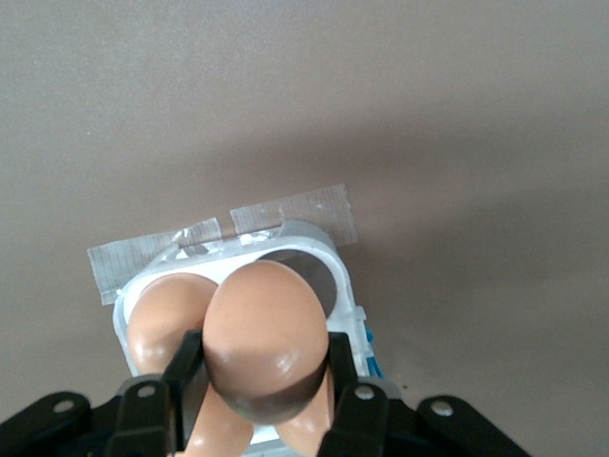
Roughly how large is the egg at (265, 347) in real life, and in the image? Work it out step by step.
True size ≈ 5.2 cm
Edge pixels: (265, 261), (265, 423)
Apparent size = 423 - 261 = 162 px
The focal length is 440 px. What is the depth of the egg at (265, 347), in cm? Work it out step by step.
Depth = focal length * true size / apparent size = 440 * 5.2 / 162 = 14.1 cm
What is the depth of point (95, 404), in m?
0.229
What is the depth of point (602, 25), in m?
0.194
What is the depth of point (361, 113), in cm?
20.0
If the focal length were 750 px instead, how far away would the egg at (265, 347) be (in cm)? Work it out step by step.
Depth = focal length * true size / apparent size = 750 * 5.2 / 162 = 24.1 cm
